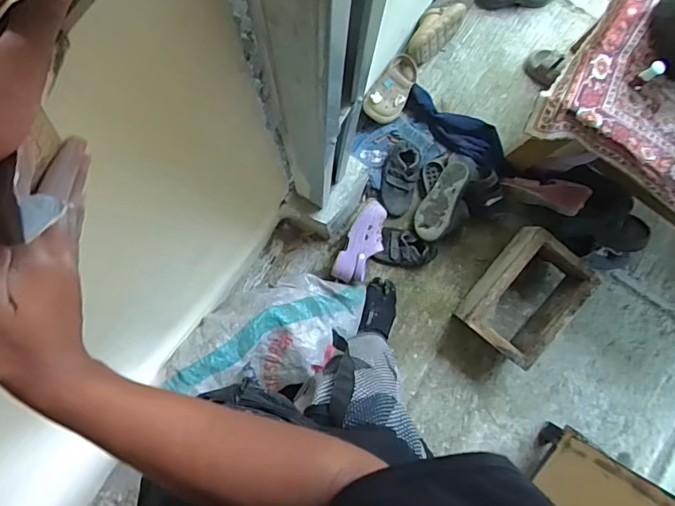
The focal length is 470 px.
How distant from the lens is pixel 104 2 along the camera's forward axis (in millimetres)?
261

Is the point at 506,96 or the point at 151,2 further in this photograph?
the point at 506,96

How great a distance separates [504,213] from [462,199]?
0.147m

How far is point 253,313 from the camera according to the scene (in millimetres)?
1083

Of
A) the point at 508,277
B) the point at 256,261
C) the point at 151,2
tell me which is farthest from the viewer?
the point at 256,261

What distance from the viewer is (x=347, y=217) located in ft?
4.258

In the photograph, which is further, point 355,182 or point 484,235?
point 484,235

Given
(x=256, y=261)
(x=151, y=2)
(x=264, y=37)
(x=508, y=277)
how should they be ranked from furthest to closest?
(x=256, y=261) → (x=508, y=277) → (x=264, y=37) → (x=151, y=2)

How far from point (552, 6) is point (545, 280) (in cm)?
89.2

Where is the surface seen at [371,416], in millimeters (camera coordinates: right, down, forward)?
(40, 195, 558)

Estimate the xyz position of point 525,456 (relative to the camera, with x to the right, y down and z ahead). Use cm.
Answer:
(53.0, 57.5, 132.4)

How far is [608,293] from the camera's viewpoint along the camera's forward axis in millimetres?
1372

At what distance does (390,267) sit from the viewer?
1.346 metres

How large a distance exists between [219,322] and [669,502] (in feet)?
3.120

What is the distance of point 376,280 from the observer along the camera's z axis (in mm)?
1296

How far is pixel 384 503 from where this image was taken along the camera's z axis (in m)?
0.240

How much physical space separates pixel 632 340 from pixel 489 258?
494 mm

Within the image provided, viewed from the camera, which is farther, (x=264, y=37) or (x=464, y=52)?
(x=464, y=52)

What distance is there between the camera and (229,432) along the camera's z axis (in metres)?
0.303

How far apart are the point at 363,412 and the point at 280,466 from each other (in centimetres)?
27.7

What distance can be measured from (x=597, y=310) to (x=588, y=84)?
0.691 m

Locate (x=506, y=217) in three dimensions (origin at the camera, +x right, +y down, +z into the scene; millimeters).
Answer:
(478, -100, 1325)

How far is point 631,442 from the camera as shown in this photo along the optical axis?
53.01 inches
